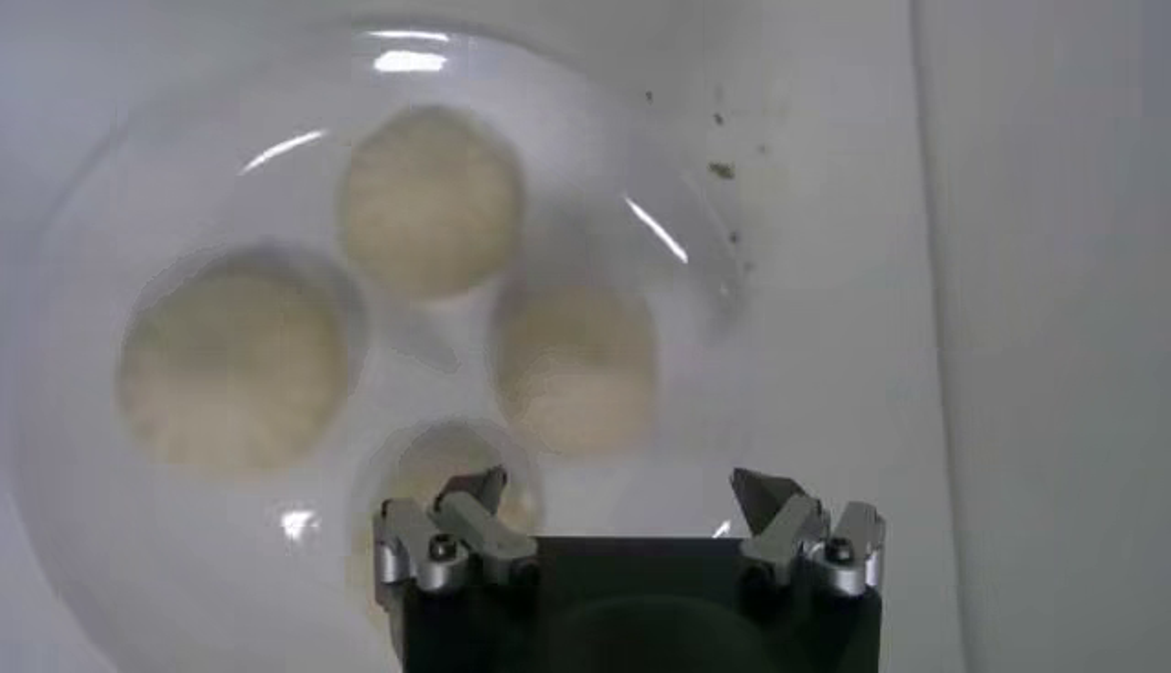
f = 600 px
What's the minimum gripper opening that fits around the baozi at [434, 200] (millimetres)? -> 82 millimetres
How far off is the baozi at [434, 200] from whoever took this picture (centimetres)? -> 27.7 centimetres
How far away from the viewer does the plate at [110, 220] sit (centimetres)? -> 23.2 centimetres
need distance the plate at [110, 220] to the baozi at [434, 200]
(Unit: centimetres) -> 12.5 centimetres
